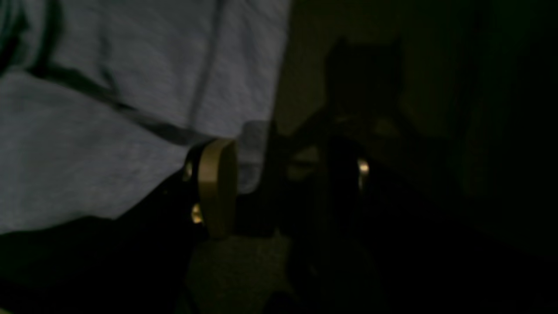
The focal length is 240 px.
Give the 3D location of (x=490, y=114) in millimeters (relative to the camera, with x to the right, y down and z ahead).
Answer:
(125, -25, 141)

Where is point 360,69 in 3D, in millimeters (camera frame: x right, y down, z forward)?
(48, -52, 141)

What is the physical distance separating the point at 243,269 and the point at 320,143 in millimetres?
94

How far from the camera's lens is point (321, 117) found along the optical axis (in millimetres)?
144

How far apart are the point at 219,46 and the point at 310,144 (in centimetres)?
7.7

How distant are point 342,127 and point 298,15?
2.81 inches

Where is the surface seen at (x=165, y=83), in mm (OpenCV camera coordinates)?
(-66, -43, 137)

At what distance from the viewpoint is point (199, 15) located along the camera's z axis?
134mm

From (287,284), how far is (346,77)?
0.133 m

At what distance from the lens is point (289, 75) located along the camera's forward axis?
0.472 feet

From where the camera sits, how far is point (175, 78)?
13.7cm

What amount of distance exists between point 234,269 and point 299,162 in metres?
0.080

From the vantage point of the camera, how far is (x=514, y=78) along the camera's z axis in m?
0.139

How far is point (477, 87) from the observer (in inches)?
5.53

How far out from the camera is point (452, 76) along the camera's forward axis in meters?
0.140

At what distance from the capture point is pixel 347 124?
14.4 centimetres

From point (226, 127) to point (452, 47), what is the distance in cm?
14.2

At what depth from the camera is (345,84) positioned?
142mm
